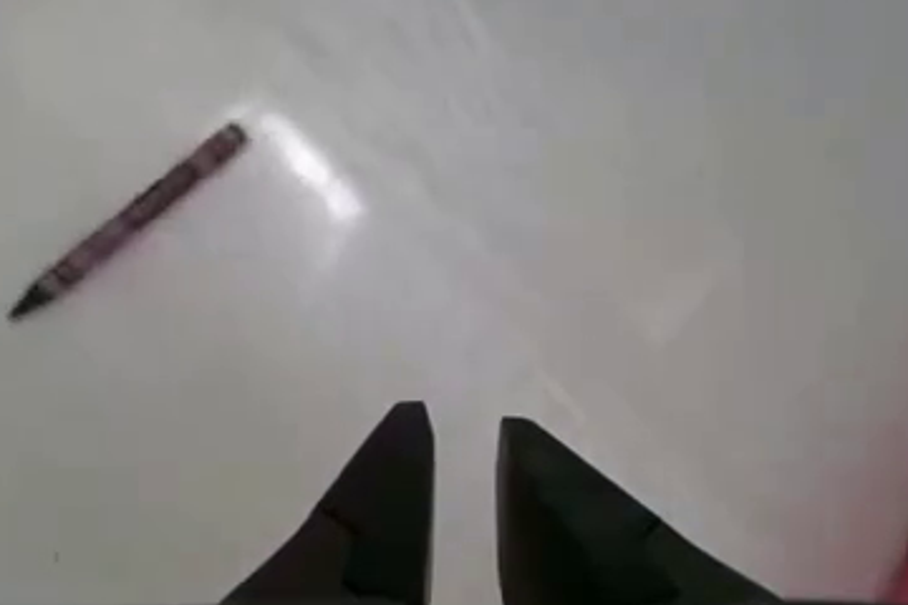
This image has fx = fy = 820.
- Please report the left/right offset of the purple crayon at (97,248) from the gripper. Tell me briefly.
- 0.102 meters left, approximately.
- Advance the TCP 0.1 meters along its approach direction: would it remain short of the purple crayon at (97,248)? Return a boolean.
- true
